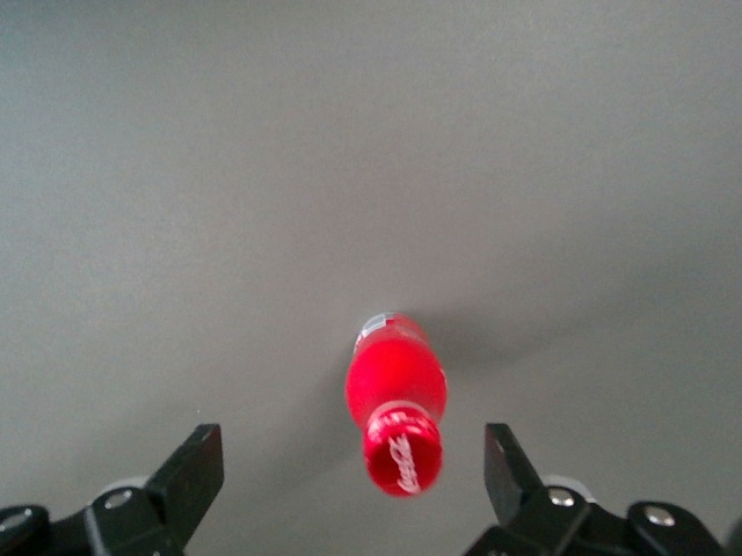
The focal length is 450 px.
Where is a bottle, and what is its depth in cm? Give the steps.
Position in the image: (395, 385)
Edge pixels: (348, 404), (444, 404)
Apparent span = 444 − 348 = 96 px
Real span ≈ 4.5 cm
Depth = focal length × real span / apparent span = 450 × 4.5 / 96 = 21.1 cm
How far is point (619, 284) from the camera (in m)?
0.329
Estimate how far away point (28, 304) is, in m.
0.314
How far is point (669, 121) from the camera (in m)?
0.322
